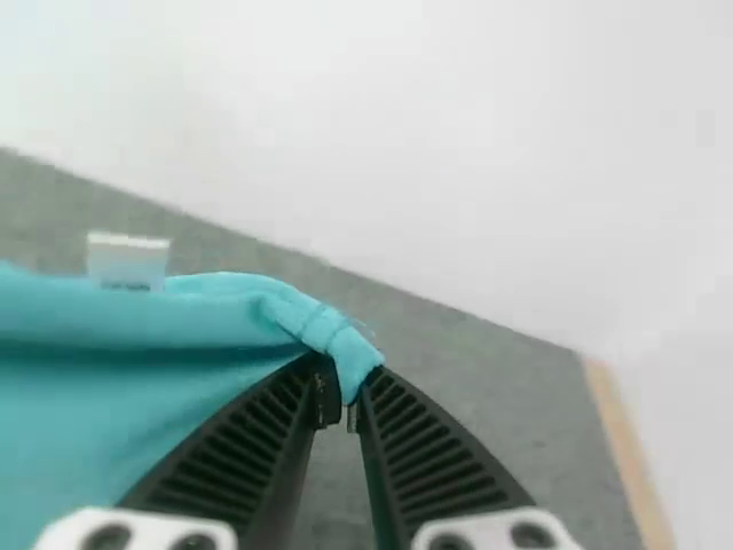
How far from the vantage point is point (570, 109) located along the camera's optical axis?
0.45 m

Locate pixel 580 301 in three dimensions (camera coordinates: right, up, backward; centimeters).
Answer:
(23.1, -3.0, -59.0)

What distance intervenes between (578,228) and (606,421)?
214 millimetres

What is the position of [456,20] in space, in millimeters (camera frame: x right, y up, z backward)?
(62, 200, -407)

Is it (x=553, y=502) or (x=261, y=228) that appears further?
(x=261, y=228)

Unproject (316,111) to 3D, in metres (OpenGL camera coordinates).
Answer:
(-0.056, 0.153, -0.482)

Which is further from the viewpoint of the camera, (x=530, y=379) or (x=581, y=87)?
(x=530, y=379)

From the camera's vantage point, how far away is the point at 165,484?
0.08m

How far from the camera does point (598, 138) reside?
46.1 centimetres

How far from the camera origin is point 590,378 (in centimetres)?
60.6

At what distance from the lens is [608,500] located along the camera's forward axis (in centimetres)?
49.4

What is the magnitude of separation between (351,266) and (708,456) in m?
0.40

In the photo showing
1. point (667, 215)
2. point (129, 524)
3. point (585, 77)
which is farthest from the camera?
point (667, 215)

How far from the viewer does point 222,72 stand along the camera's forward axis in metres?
0.47

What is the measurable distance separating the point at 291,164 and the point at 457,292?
0.779ft

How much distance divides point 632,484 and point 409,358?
0.25 metres

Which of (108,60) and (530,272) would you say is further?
(530,272)

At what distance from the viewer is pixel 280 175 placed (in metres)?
0.54

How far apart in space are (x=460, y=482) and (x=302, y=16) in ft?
1.39

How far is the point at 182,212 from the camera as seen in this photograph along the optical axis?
56.2 centimetres

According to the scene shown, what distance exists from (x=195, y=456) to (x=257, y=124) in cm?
45.7

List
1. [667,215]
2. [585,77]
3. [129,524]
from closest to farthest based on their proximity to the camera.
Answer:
[129,524] → [585,77] → [667,215]

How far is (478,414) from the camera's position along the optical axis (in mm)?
508
